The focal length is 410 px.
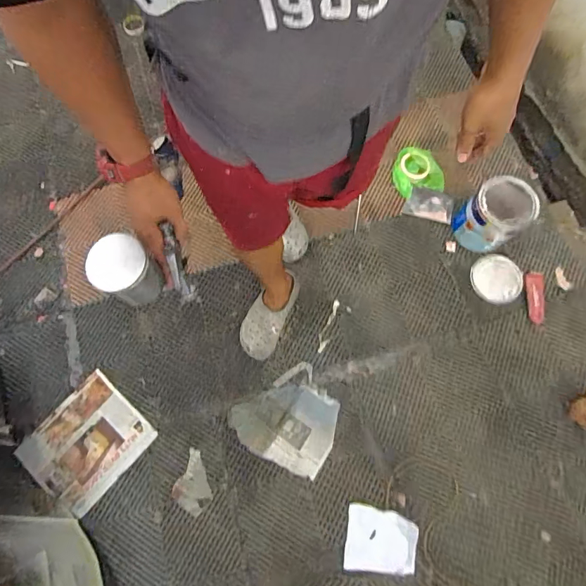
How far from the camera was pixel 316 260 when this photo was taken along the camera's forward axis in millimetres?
1387

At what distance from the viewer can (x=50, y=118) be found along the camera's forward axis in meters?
1.409

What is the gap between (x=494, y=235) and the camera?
125.8 cm

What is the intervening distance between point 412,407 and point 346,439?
22.4 centimetres

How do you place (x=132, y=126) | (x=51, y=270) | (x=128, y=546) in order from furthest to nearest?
1. (x=51, y=270)
2. (x=128, y=546)
3. (x=132, y=126)

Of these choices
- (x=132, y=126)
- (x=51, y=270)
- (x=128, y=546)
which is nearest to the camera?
(x=132, y=126)

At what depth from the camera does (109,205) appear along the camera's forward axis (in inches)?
53.58

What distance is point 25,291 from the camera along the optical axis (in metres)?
1.295

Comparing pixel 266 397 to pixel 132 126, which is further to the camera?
pixel 266 397

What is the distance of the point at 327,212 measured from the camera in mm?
1414

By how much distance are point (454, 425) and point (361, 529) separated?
1.298 ft

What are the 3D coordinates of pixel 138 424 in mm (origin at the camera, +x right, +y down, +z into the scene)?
(-462, 381, 1218)

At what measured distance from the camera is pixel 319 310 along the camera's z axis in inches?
52.91

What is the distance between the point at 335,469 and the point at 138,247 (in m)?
0.948

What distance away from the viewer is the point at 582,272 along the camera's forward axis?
1486mm

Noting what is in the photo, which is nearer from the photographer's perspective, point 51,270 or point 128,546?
point 128,546

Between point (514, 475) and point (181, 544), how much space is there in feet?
3.083

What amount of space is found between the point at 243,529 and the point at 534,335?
3.397ft

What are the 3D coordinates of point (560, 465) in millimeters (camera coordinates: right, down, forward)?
(729, 466, 1262)

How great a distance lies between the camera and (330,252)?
1398 millimetres

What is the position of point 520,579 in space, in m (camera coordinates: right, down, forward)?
(0.583, 0.735, 1.205)

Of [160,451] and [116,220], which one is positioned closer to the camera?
[160,451]

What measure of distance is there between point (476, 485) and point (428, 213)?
82.2cm
